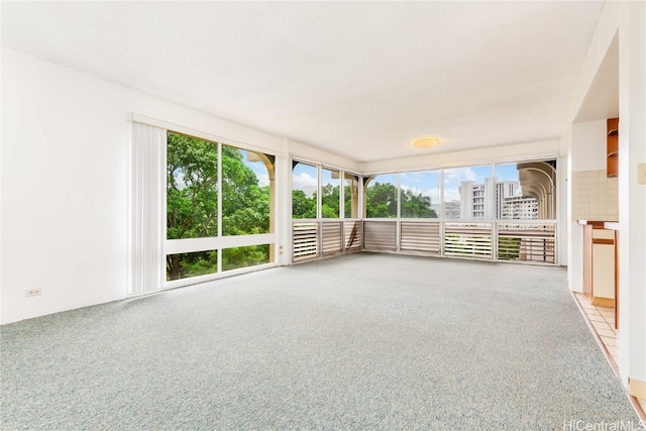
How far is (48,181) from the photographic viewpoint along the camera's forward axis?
9.53ft

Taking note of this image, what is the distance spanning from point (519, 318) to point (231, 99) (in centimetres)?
410

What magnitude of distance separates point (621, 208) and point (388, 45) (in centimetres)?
210

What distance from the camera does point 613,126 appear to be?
3.32 meters

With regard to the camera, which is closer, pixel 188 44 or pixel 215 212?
pixel 188 44

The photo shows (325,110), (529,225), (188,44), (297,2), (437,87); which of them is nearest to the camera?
(297,2)

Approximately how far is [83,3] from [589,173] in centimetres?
530

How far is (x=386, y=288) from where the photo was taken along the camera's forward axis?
3.86 meters

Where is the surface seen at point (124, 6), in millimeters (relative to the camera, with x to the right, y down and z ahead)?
(-1477, -1556, 2148)

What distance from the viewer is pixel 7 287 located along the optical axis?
105 inches

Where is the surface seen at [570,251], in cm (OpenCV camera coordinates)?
(313, 46, 364)

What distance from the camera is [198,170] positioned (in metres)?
5.01

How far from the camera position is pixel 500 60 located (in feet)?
9.34

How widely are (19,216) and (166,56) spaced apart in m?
2.06

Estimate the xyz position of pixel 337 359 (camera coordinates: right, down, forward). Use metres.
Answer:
(0.10, 0.96, 1.92)

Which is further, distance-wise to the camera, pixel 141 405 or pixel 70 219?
pixel 70 219

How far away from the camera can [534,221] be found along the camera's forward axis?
5969mm

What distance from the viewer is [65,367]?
1.84 meters

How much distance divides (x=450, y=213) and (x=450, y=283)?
3248 millimetres

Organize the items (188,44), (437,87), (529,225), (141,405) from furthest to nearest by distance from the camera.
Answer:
(529,225)
(437,87)
(188,44)
(141,405)

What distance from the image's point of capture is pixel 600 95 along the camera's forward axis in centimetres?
276

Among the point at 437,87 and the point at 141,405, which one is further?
the point at 437,87

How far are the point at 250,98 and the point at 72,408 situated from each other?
11.4ft
